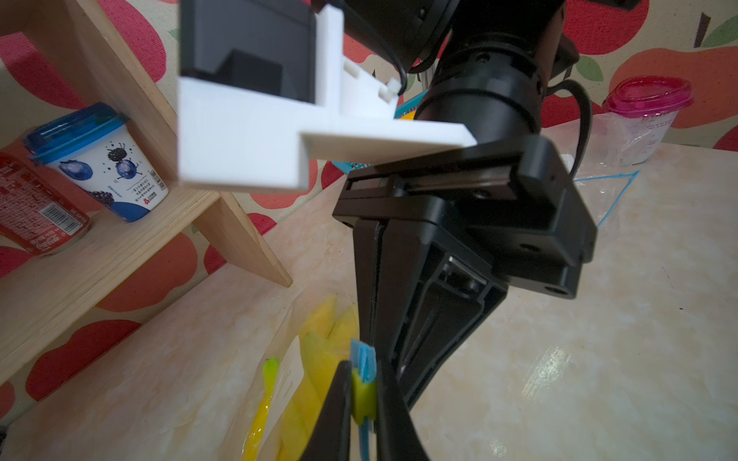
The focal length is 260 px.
Q: How much space is there between your fingertips and the green slider located at [363, 389]? Give it in centimeters.
A: 1.8
